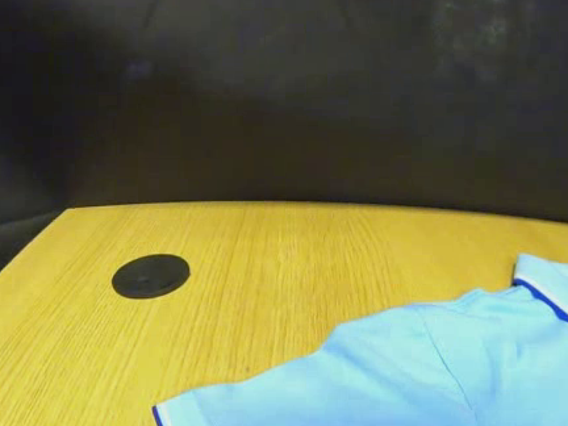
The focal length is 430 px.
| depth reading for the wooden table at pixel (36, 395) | 6 inches |
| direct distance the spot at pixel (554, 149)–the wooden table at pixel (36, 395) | 19 inches |
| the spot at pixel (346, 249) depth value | 13 inches |
